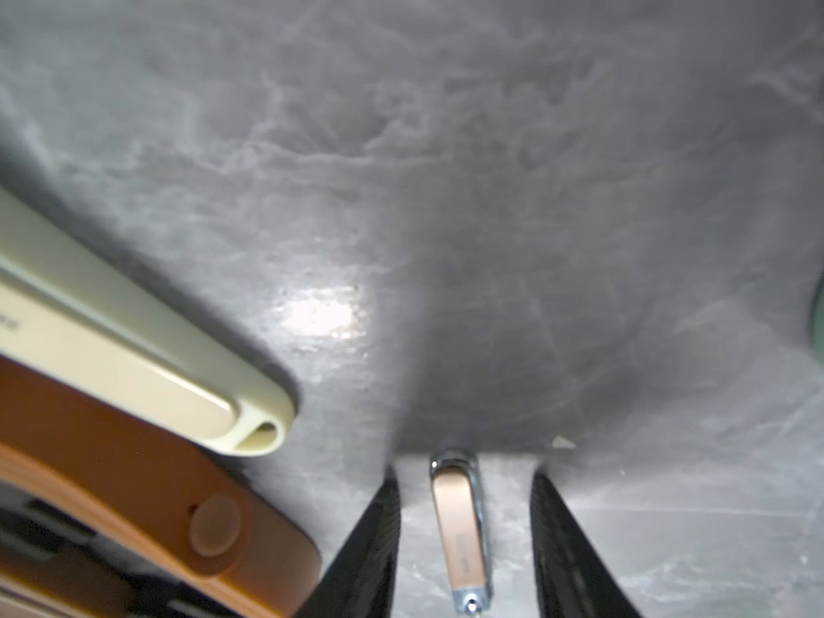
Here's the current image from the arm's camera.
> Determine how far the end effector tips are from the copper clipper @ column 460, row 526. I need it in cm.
I estimate 0.6cm.
